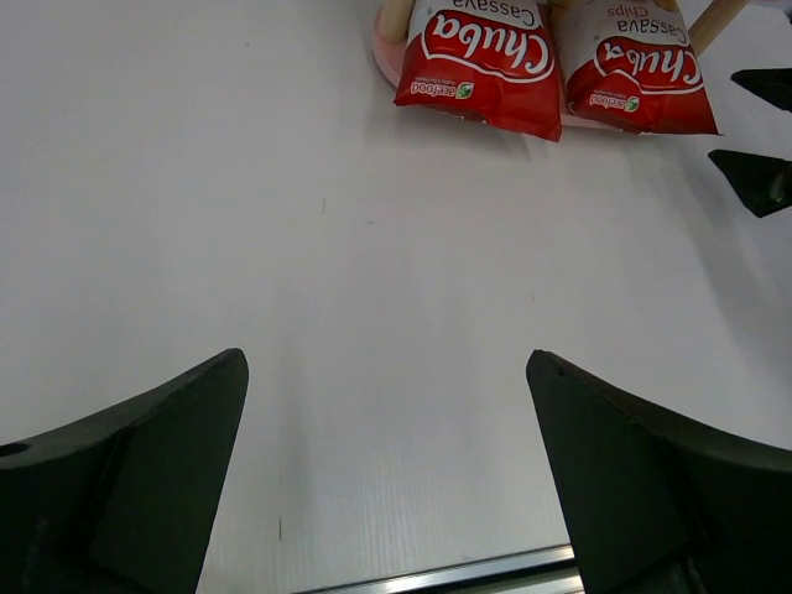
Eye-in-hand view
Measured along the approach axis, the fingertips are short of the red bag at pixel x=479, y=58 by 375 mm.
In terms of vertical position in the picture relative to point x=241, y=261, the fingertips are further down.
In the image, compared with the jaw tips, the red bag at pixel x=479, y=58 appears higher.
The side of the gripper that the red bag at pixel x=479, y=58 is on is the right.
